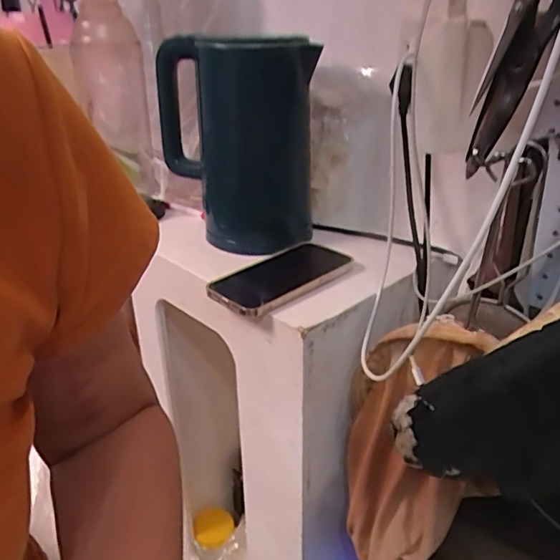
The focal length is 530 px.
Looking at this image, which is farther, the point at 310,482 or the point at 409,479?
the point at 310,482

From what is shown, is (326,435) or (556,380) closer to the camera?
(556,380)

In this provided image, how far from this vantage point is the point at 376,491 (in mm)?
569

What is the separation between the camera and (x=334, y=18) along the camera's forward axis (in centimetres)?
64.8

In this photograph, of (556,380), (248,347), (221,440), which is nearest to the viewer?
(556,380)

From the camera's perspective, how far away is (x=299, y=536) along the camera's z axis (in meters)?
0.642

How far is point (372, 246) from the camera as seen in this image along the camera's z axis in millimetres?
686

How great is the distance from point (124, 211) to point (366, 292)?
1.194ft

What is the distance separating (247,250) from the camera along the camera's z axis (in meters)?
0.672

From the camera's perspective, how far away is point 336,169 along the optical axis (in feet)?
2.308

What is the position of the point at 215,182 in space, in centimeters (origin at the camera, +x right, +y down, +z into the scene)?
(-8.3, -12.6, 68.2)

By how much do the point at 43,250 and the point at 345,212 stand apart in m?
0.543

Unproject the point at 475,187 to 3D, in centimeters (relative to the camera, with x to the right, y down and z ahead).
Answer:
(20.3, -9.6, 55.0)

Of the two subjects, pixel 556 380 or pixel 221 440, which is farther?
pixel 221 440

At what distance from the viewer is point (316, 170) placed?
717mm

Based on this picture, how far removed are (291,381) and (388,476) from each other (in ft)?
0.488

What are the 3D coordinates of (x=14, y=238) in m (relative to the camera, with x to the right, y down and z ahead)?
(-0.095, -0.015, 0.190)

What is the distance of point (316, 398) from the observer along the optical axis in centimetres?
56.2

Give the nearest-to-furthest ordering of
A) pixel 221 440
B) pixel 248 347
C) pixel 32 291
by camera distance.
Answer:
pixel 32 291 → pixel 248 347 → pixel 221 440

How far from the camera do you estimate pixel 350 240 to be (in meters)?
0.704

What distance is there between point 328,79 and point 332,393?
0.386 meters

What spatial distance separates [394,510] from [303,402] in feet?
0.476

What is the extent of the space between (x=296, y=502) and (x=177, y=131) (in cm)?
48.7
